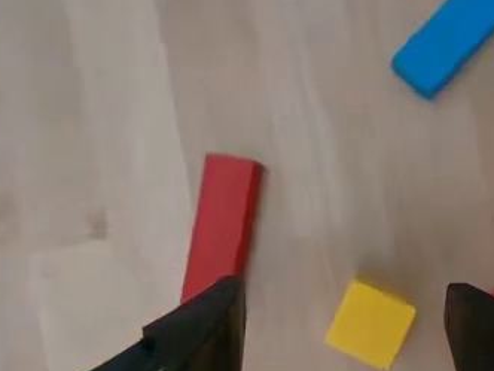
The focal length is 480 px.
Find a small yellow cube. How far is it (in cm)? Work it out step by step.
Pixel: (369, 325)
Edge pixels: (338, 309), (404, 340)
Apparent size = √((404 − 338)² + (340 − 309)²) = 73 px
Real size ≈ 3.0 cm
Distance from the camera = focal length × real size ÷ apparent size = 480 × 3.0 ÷ 73 = 19.7 cm
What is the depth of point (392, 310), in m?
0.201
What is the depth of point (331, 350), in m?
0.233
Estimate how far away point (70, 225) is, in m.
0.249
